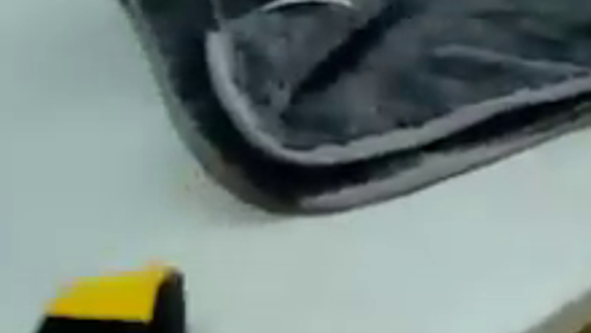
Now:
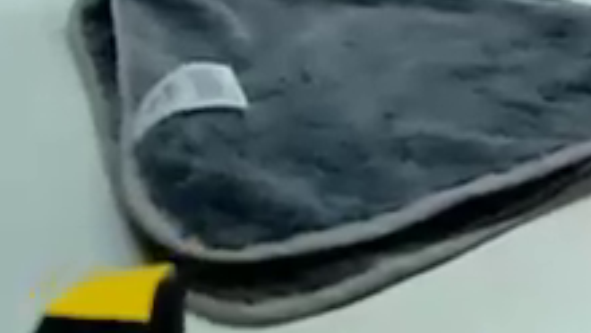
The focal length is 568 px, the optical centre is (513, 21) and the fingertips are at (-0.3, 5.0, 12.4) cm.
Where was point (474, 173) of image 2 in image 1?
[511, 87]
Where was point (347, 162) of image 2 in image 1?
[392, 76]
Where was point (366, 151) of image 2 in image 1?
[408, 68]
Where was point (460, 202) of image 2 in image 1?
[501, 112]
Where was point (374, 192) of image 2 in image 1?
[422, 100]
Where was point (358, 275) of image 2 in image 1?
[411, 170]
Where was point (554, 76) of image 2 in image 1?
[576, 20]
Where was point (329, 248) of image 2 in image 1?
[383, 152]
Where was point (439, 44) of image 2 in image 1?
out of view
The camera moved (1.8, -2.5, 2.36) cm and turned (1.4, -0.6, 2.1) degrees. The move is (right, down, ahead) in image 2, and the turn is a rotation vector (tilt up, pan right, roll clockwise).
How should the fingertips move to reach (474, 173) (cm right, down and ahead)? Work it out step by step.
Match in image 1: (511, 87)
Lens distortion: small
With the camera's turn undone = (511, 87) rotated by (-1.4, 0.6, -2.1) degrees = (520, 101)
Disparity in y = 101 - 173 = -72 px
Pixels from centre = 101 - 21 = 80 px
Depth = (focal length * move down - pixels from centre * move ahead) / disparity = (568 * (-2.5) - 80 * 2.36) / (-72) = (-1420 - 188.8) / (-72) = -1608.8 / (-72) = 22.3 cm
Right of the camera: about -1.6 cm
Down from the camera: about 6.2 cm
Offset = (right, down, depth) - fingertips = (-1.6, 6.2, 22.3) - (-0.3, 5.0, 12.4) = (-1.3, 1.2, 9.9) cm
Between the fingers? no
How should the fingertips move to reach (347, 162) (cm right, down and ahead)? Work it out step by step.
Match in image 1: (392, 76)
Lens distortion: too large to triangulate
Depth by eye: about 21.0 cm
Right of the camera: about -6.5 cm
Down from the camera: about 5.5 cm
Offset = (right, down, depth) - fingertips = (-6.5, 5.5, 21.0) - (-0.3, 5.0, 12.4) = (-6.2, 0.5, 8.6) cm
Between the fingers? no
